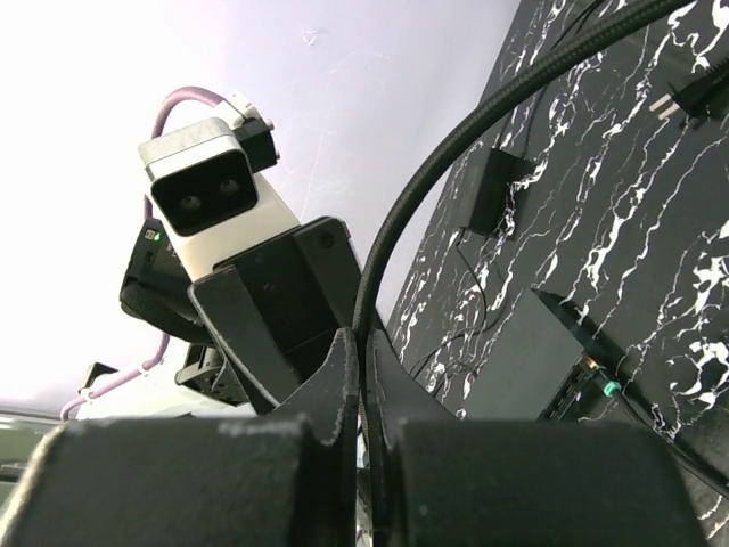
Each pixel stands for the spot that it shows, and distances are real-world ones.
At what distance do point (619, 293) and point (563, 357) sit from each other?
0.07 metres

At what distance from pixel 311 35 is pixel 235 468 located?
746 mm

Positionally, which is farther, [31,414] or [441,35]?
[31,414]

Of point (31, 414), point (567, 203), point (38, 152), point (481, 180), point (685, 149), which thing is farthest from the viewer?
point (31, 414)

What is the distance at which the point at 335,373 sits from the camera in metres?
0.10

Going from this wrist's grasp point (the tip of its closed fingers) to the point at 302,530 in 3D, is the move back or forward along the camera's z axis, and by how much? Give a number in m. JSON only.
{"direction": "back", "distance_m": 0.109}

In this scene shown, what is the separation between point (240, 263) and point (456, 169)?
0.59 metres

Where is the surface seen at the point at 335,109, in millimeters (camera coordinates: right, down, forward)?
(-54, -273, 722)

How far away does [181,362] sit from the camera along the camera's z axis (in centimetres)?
35.8

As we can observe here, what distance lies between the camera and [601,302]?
381 mm

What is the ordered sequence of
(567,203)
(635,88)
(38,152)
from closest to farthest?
(635,88) → (567,203) → (38,152)

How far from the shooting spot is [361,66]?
69.8 centimetres

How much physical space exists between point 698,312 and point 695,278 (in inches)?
0.98

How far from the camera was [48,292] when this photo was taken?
0.77m

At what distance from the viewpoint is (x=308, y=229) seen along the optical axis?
0.20 m

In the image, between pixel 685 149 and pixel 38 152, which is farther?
pixel 38 152

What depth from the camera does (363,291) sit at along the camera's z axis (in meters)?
0.13

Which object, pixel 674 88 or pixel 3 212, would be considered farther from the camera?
pixel 3 212

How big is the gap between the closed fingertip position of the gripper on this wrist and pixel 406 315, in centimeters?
64.8

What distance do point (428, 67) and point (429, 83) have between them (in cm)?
2.4

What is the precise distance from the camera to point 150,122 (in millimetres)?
690

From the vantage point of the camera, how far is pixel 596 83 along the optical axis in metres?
0.45

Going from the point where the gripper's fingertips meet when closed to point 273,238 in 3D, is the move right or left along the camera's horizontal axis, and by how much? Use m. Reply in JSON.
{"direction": "left", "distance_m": 0.042}

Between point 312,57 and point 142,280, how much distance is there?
1.782ft

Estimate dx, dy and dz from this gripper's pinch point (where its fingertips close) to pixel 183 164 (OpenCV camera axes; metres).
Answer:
(-0.072, -0.064, 0.027)

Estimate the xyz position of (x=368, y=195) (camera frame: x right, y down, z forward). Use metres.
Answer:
(-0.001, -0.147, 0.792)

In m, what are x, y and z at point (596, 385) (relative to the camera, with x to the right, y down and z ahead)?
(0.186, 0.088, 0.363)
